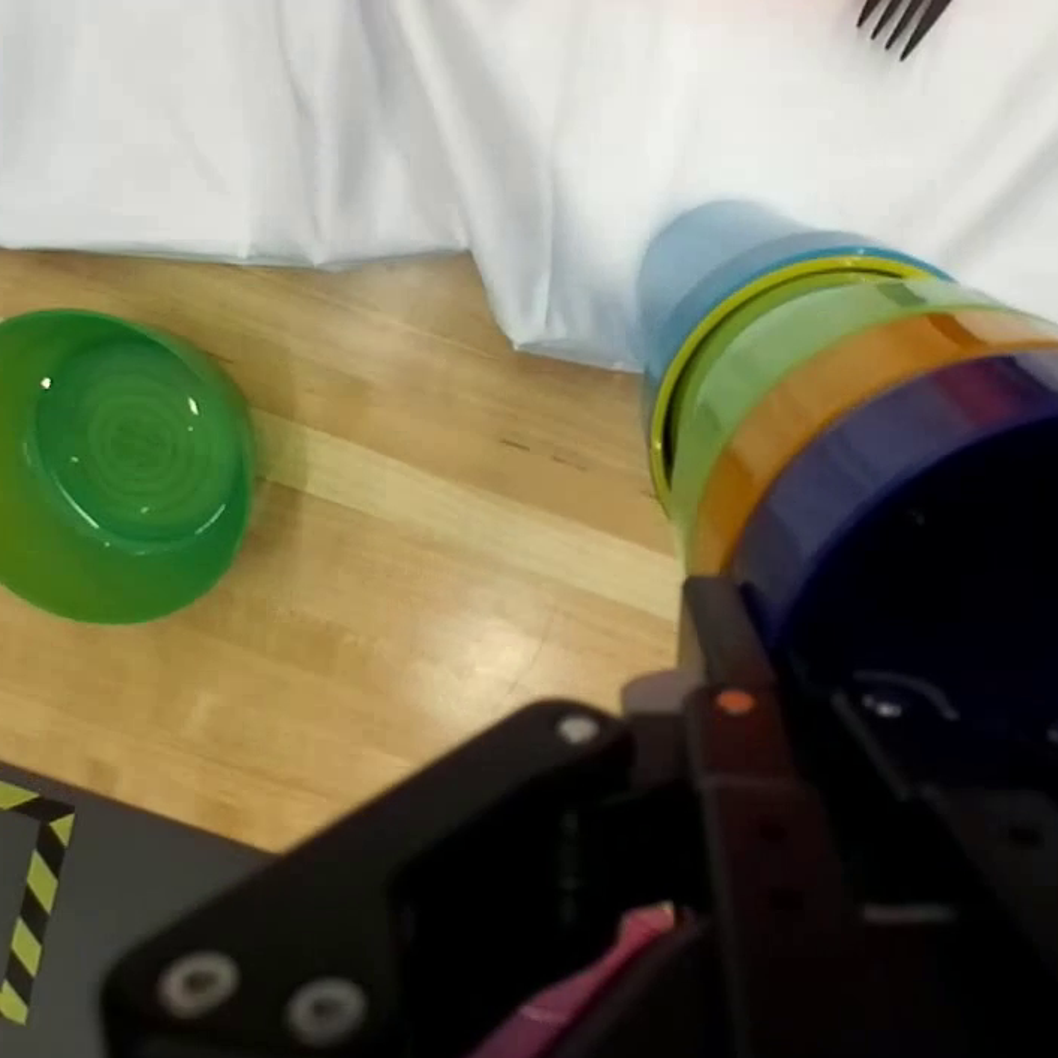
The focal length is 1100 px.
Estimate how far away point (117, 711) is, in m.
0.487
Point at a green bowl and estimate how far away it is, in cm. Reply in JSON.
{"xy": [92, 431], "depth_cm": 43.9}
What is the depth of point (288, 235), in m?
0.393
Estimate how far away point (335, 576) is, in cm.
45.6
